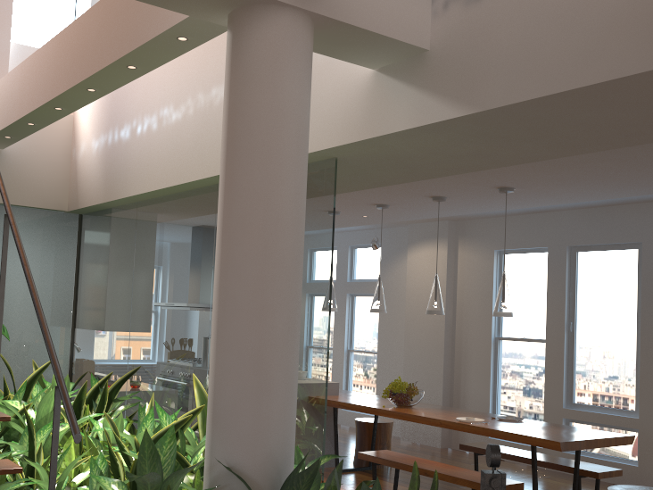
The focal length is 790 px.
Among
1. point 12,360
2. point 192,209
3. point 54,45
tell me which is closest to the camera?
point 54,45

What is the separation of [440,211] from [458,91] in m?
4.43

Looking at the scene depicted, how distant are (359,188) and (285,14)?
2.10 m

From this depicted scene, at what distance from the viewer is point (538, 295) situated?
8.67 m

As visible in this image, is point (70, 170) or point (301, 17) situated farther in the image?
point (70, 170)

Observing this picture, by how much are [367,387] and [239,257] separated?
8.21 m

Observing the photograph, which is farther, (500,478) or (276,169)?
(500,478)

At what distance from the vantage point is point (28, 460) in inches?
133

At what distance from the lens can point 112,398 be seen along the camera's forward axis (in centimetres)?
517

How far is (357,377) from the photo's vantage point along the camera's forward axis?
10.9 m

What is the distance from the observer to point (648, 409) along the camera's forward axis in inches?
292

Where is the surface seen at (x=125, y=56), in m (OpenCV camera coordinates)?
(-1.00, -0.93, 3.93)

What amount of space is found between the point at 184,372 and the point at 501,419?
9.07ft

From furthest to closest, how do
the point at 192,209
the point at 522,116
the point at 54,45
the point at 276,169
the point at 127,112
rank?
the point at 127,112 → the point at 192,209 → the point at 54,45 → the point at 522,116 → the point at 276,169

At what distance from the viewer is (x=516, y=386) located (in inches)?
344

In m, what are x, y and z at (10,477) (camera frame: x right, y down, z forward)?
(-1.45, 1.07, 3.58)

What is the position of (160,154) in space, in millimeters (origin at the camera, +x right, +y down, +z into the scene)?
(-1110, -600, 5281)

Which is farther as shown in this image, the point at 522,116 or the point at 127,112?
the point at 127,112

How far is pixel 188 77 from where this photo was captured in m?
5.04

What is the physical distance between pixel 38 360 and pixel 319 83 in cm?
396

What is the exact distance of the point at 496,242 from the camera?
9.06 metres

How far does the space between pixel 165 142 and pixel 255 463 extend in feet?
9.87

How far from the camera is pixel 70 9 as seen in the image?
8195 millimetres
